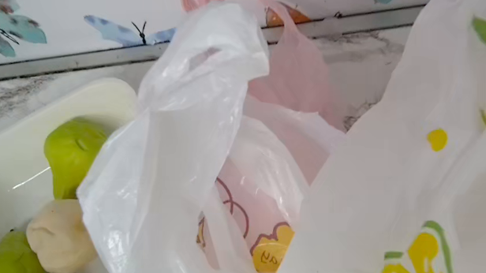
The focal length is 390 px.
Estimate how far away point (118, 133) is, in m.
0.175
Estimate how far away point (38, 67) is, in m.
0.568
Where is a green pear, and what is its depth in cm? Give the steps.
Position in the image: (74, 142)
Endpoints: (52, 183), (86, 119)
Size in the image = sqrt((86 - 52)**2 + (183 - 119)**2) = 72 px
Physical size ~ 7.4 cm
Depth = focal length * physical size / size in the image = 390 * 7.4 / 72 = 40.1 cm
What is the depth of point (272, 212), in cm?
24.4
